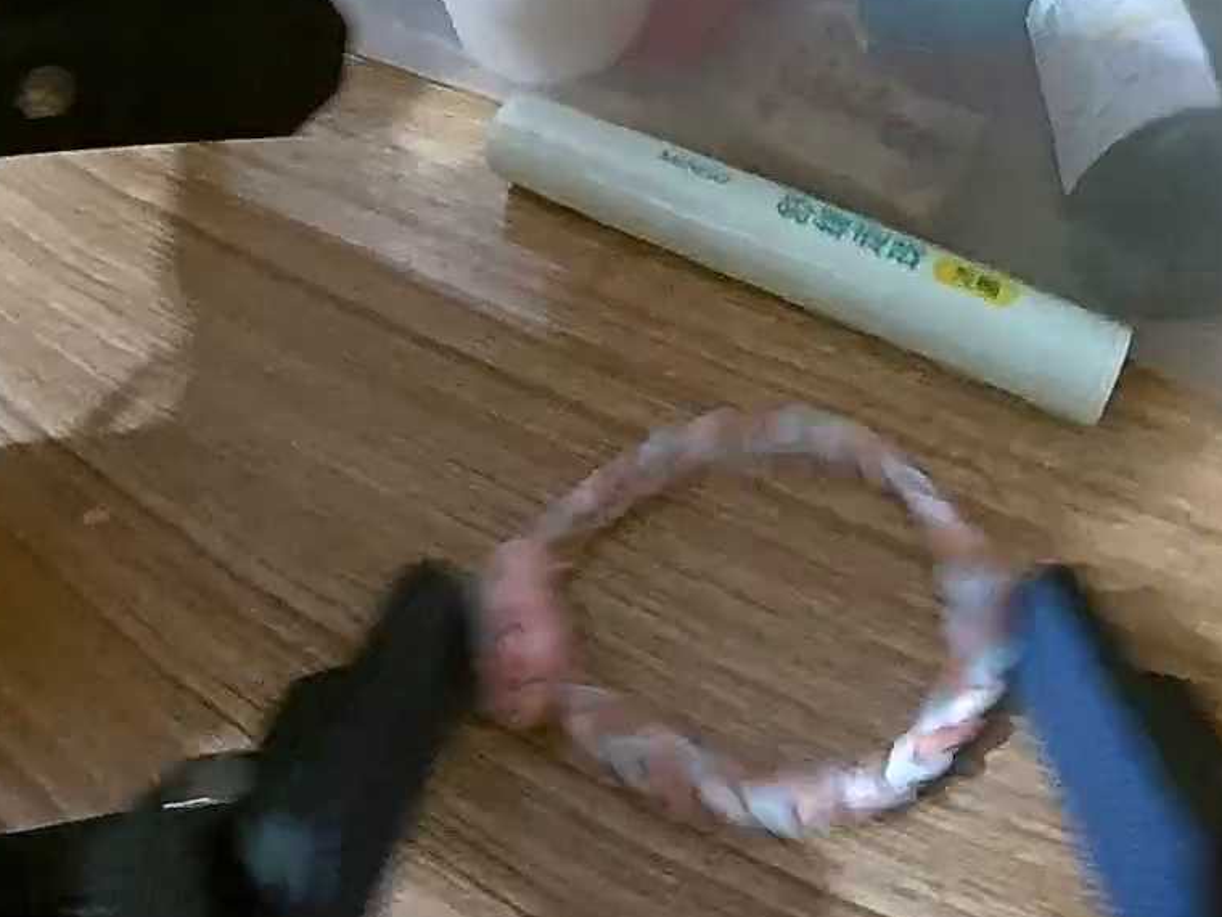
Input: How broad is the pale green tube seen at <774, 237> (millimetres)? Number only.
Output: 15
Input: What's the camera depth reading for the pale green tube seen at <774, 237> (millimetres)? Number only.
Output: 144
